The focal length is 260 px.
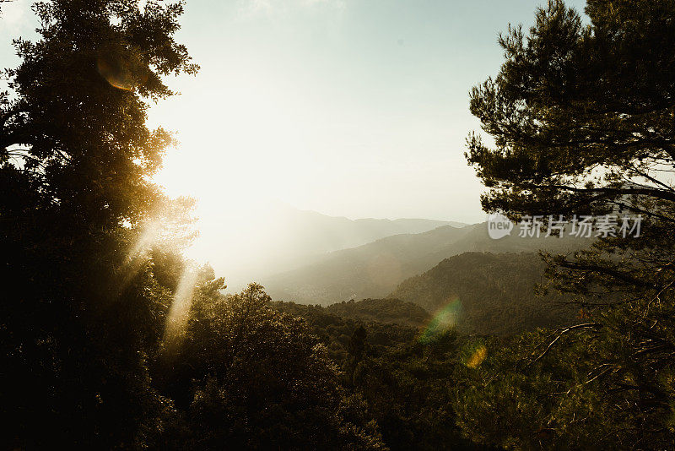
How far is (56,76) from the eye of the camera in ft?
16.6

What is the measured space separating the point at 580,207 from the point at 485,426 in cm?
615

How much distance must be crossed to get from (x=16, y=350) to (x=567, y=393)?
34.0ft

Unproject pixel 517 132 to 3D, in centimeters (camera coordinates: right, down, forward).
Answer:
(462, -239, 659)

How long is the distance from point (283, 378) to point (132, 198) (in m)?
8.59

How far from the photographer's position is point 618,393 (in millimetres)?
5328

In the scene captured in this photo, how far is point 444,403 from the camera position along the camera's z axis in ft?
68.3

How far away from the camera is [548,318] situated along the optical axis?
2256 inches

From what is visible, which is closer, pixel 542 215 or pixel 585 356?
pixel 585 356

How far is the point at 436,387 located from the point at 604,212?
21.4 metres

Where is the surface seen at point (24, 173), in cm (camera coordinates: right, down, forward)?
(-595, -99, 489)

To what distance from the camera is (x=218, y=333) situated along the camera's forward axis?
12.2 metres

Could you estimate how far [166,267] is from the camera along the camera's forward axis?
8195mm

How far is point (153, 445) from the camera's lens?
748 cm

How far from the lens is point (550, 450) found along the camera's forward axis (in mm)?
5344

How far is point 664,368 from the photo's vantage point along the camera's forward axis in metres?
4.30

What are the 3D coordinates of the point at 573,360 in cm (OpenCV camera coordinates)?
(565, 322, 615)

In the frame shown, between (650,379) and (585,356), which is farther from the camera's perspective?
(585,356)

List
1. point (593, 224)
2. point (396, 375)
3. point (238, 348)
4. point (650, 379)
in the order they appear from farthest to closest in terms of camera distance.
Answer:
point (396, 375) > point (238, 348) > point (593, 224) > point (650, 379)

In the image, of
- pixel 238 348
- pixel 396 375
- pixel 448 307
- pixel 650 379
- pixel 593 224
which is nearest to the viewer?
pixel 650 379

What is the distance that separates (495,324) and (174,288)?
69.8 meters

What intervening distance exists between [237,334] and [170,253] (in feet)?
18.5

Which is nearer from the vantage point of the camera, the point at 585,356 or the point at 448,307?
the point at 585,356
